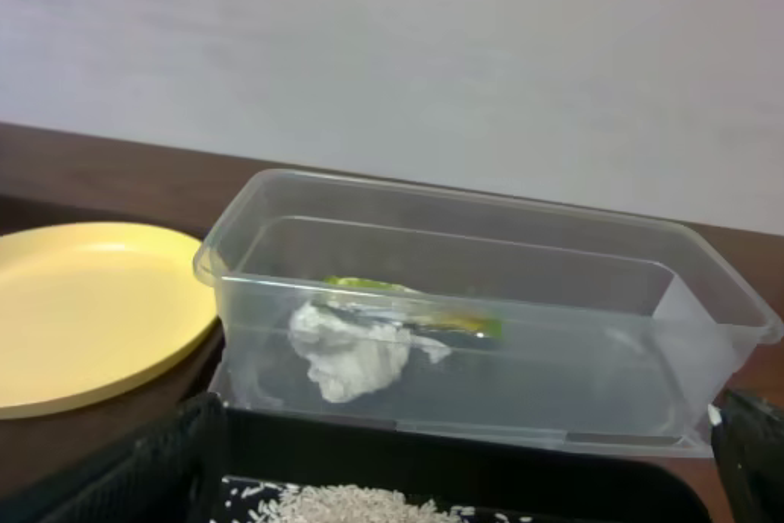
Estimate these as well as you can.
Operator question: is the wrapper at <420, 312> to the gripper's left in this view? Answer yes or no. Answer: Yes
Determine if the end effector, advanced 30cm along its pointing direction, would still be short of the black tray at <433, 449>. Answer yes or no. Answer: No
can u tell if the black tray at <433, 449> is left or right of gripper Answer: Going by the photo, left.
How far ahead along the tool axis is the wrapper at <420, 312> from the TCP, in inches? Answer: It's 5.5in.
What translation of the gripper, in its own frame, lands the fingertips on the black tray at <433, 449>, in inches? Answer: Move the gripper 0.6in left, 4.8in down and 4.5in forward.
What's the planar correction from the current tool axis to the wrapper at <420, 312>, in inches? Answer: To line the gripper up with the wrapper at <420, 312> in its own frame, it should move 0.8in left and 2.2in down.
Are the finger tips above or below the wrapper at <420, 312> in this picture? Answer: The finger tips appear below the wrapper at <420, 312> in the picture.
